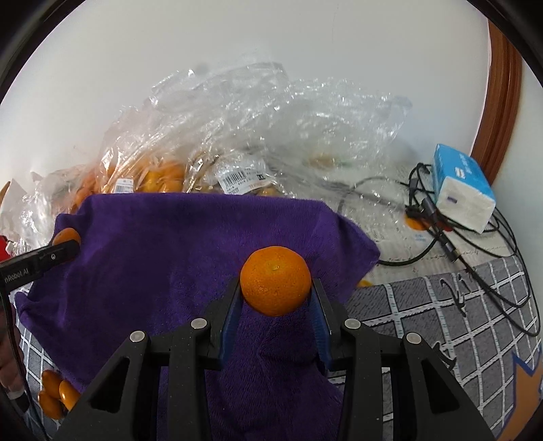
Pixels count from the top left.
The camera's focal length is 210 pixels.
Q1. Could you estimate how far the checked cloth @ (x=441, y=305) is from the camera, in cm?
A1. Somewhere near 13.1 centimeters.

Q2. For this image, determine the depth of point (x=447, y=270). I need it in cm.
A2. I'd estimate 15.7 centimeters.

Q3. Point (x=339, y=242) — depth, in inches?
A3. The camera is 6.1 inches from point (x=339, y=242).

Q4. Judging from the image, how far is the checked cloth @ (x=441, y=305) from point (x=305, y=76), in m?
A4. ~0.315 meters

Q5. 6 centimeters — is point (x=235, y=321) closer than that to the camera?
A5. No.

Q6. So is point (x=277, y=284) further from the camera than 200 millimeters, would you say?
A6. No.

